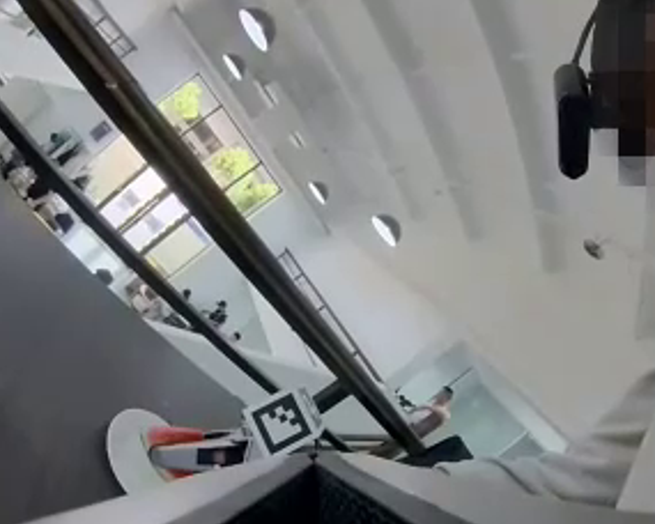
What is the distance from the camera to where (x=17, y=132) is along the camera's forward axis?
1.597 feet

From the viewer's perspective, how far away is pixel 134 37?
471.8 centimetres

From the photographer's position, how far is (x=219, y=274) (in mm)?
7030

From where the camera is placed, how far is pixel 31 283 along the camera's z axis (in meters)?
0.38

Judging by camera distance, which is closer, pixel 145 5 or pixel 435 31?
pixel 435 31

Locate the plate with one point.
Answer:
(134,444)

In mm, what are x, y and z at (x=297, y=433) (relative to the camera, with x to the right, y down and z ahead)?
(-30, 173, 328)

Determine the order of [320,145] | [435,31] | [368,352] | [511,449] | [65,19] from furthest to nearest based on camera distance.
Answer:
[320,145]
[368,352]
[511,449]
[435,31]
[65,19]

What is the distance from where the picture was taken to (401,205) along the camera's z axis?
551.9 cm

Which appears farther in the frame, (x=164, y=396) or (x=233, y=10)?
(x=233, y=10)

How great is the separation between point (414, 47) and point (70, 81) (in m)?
4.37

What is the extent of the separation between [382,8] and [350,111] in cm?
181.5

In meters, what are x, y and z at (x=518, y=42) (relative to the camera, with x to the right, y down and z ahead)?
(1.475, -1.714, 2.320)

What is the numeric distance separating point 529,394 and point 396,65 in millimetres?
3691

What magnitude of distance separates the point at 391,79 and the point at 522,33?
170.3cm

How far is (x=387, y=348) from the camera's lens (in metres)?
4.64

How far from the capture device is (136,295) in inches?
236.16

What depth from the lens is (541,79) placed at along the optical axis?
237.8 centimetres
